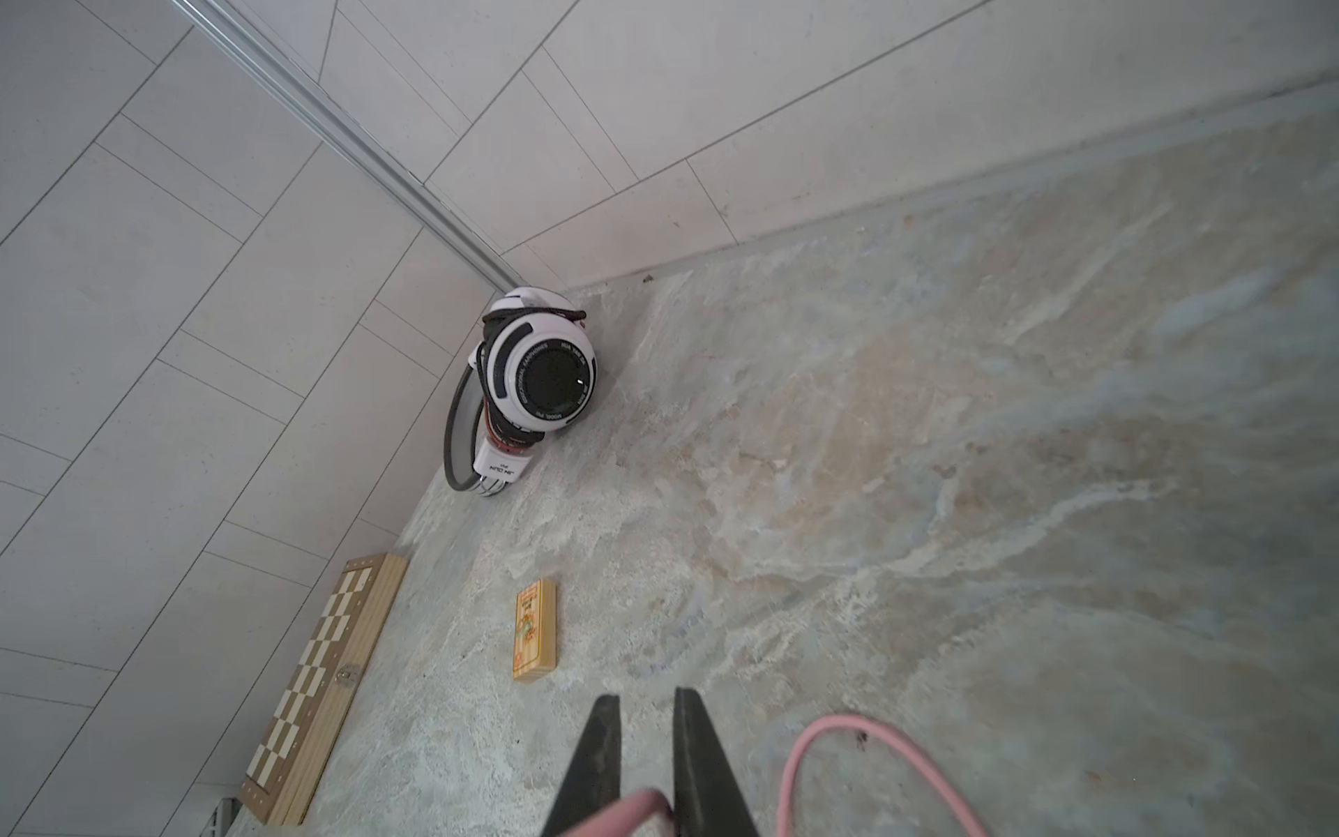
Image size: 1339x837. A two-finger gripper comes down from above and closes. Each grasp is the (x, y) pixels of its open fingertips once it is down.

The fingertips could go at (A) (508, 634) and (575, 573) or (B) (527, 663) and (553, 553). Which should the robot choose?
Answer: A

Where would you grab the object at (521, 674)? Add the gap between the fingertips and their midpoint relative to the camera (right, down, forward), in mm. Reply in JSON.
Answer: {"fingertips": [[531, 707], [538, 575]], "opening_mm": 89, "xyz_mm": [-78, 123, 335]}

